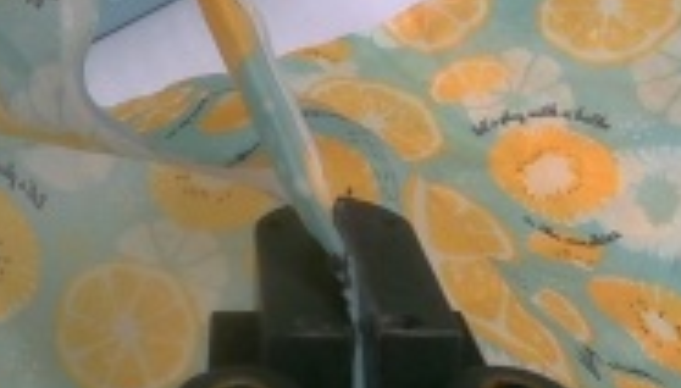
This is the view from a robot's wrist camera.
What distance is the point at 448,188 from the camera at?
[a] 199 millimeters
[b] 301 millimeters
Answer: b
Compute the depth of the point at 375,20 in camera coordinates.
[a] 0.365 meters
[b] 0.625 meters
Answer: a
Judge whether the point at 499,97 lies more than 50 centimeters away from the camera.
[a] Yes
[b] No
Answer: b
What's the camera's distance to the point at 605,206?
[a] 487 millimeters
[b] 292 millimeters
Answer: b
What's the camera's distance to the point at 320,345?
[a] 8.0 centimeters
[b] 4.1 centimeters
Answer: a
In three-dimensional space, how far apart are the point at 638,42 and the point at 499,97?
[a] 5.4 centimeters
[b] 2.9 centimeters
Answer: a
